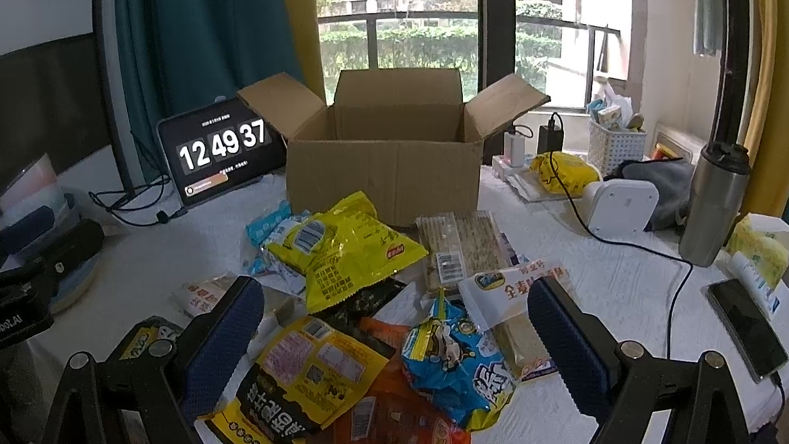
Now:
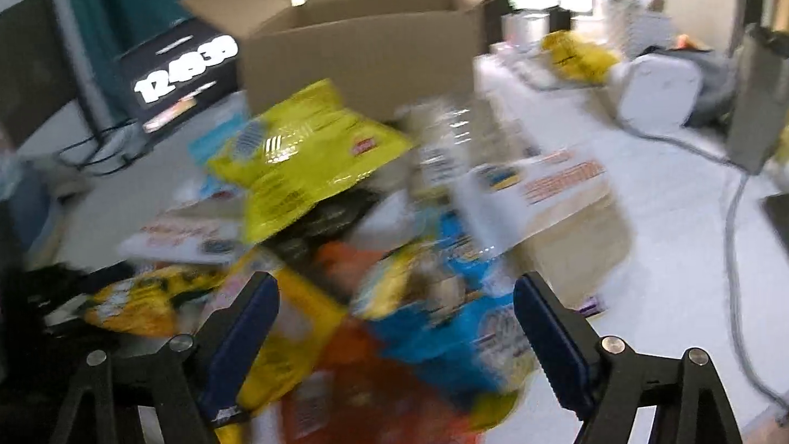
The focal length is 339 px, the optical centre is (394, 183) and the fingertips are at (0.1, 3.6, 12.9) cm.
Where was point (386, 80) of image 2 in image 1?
[408, 194]
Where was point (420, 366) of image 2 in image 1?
[437, 394]
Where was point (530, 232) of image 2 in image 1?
[508, 316]
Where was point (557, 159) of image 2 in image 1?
[533, 267]
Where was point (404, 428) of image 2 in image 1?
[422, 437]
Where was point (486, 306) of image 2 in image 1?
[479, 361]
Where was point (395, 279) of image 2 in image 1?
[422, 341]
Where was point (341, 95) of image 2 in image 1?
[374, 206]
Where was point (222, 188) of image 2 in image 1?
[272, 267]
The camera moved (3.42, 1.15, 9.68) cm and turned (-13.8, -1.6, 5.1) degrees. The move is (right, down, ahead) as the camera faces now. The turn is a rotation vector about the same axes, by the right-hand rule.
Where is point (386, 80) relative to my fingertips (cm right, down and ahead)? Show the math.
Same point in image 1: (408, 194)
Lens distortion: too large to triangulate
Depth ~ 34.1 cm
Right of the camera ~ -0.8 cm
Down from the camera ~ -10.7 cm
From the fingertips = (right, down, depth) - fingertips = (-0.8, -10.7, 34.1) - (0.1, 3.6, 12.9) = (-0.9, -14.3, 21.2) cm
Is that point where the fingertips would close? no
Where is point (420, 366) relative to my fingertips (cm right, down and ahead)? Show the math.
Same point in image 1: (437, 394)
Lens distortion: too large to triangulate
Depth ~ 13.6 cm
Right of the camera ~ 1.2 cm
Down from the camera ~ 8.2 cm
From the fingertips = (right, down, depth) - fingertips = (1.2, 8.2, 13.6) - (0.1, 3.6, 12.9) = (1.1, 4.6, 0.7) cm
Is that point where the fingertips would close? no
